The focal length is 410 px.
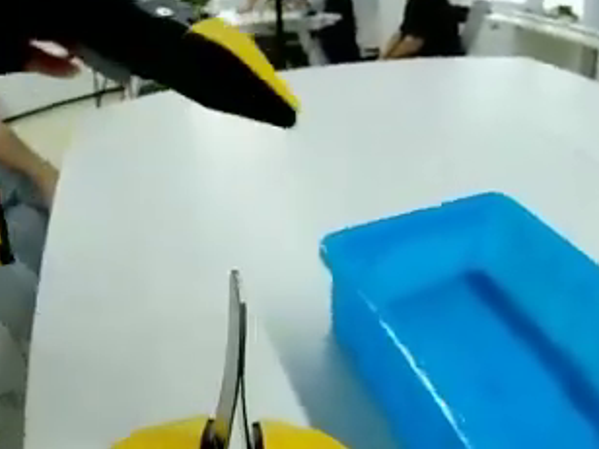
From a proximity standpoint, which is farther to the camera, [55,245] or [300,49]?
[300,49]

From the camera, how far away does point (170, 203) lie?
0.335 m

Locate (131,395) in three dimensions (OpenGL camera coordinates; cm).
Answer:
(-7.9, -8.4, -17.6)

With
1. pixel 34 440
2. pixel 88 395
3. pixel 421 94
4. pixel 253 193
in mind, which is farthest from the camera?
pixel 421 94

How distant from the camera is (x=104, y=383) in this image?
180 millimetres

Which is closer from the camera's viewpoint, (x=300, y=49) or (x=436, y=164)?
(x=436, y=164)

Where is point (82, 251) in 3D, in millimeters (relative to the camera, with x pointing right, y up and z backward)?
(-161, -21, -278)

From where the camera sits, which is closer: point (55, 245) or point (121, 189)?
point (55, 245)

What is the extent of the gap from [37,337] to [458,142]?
43.4 cm

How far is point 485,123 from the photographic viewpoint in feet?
1.606

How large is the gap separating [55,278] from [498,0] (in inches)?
211.94

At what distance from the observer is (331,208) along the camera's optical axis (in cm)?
32.0

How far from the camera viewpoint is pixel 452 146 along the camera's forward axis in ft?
1.389

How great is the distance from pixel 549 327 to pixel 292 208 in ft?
0.674

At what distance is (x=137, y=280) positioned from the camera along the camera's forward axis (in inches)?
9.84

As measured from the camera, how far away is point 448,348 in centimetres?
19.6

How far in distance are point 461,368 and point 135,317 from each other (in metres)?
0.181

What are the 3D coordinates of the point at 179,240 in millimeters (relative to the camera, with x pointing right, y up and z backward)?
(-86, -12, -289)

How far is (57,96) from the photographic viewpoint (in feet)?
11.587

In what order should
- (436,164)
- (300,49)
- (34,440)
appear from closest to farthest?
(34,440), (436,164), (300,49)

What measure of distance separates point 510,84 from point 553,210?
1.609 ft

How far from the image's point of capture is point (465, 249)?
0.232 m

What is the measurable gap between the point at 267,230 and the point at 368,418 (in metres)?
0.161
